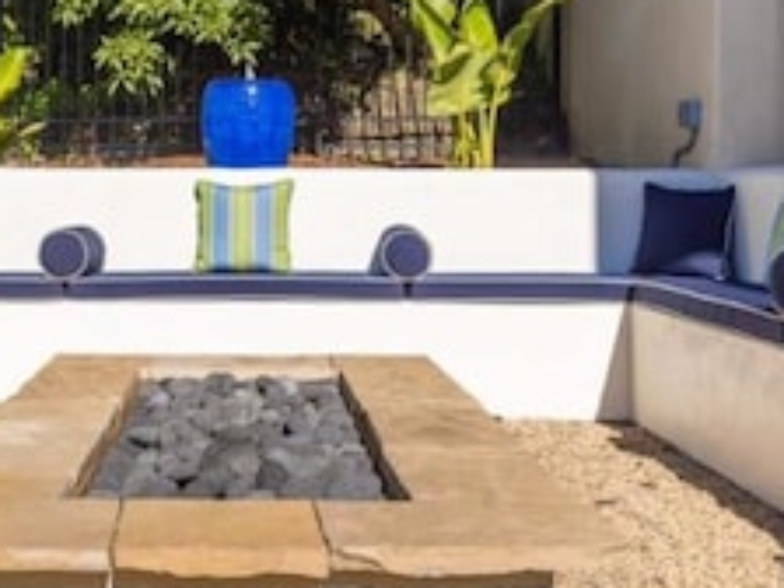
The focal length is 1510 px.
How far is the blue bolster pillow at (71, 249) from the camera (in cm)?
582.4
